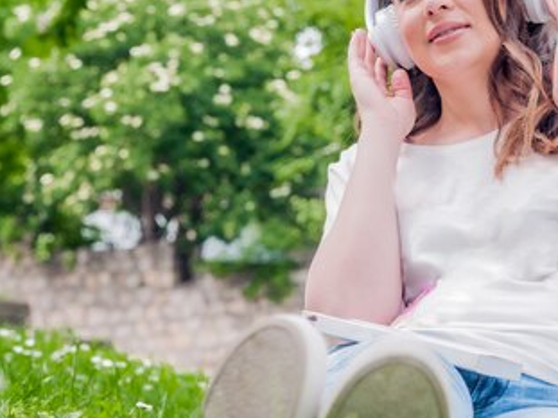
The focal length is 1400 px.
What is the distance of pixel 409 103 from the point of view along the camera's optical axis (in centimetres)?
313

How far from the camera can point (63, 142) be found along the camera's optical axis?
2064 cm

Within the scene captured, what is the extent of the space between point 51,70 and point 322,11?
8.71 m

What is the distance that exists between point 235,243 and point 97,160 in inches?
91.0

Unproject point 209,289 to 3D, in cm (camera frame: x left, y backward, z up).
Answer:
(100, -2015, -116)

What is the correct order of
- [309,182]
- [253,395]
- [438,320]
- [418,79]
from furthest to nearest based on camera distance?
1. [309,182]
2. [418,79]
3. [438,320]
4. [253,395]

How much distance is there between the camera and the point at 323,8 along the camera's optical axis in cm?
1223

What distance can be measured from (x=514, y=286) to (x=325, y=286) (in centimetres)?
40

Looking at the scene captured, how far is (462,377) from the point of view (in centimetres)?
262

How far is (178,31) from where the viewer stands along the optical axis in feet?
66.7

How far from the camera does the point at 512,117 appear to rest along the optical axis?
302 cm

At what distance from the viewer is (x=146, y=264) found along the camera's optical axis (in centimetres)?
2068

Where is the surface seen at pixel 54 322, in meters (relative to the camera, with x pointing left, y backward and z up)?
(3.38, -21.29, -1.70)

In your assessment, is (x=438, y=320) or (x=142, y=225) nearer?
(x=438, y=320)

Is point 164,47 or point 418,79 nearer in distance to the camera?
point 418,79

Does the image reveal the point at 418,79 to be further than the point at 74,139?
No

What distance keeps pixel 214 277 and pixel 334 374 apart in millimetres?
17646

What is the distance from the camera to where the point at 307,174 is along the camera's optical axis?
19.7 metres

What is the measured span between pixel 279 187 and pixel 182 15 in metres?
2.91

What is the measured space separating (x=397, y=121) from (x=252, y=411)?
112cm

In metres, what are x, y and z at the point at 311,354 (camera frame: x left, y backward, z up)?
(-0.05, -2.00, -0.21)

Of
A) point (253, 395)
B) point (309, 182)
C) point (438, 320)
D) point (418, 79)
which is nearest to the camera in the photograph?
point (253, 395)

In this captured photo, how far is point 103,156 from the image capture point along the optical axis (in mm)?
19585
